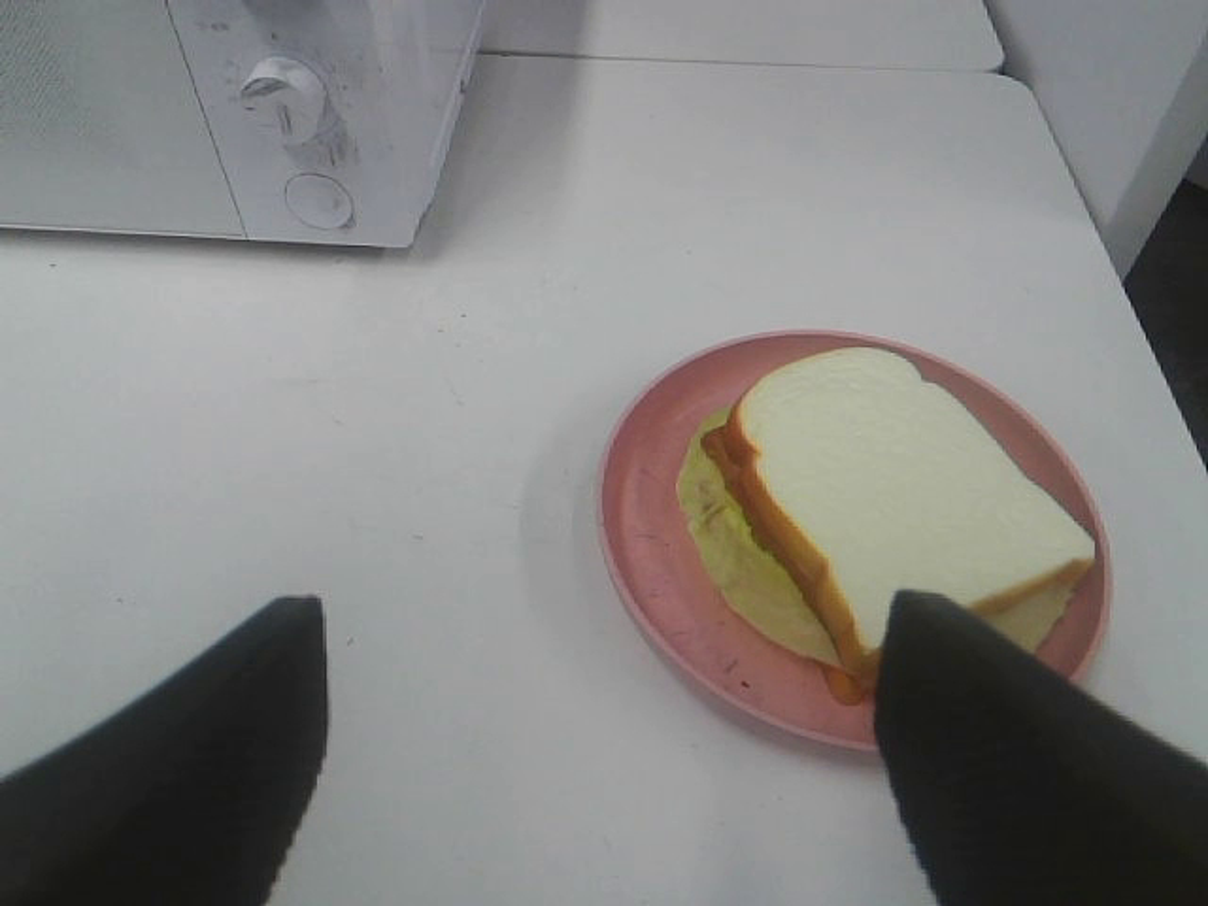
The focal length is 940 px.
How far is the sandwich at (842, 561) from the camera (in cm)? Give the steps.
Real size ~ 12.7 cm
Edge pixels: (766, 635), (982, 426)
Size in the image = sqrt((982 - 766)**2 + (635 - 426)**2) = 301 px
Distance = focal length * real size / size in the image = 940 * 12.7 / 301 = 39.7 cm
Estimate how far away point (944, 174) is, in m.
0.607
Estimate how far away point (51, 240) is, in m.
0.550
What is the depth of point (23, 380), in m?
0.481
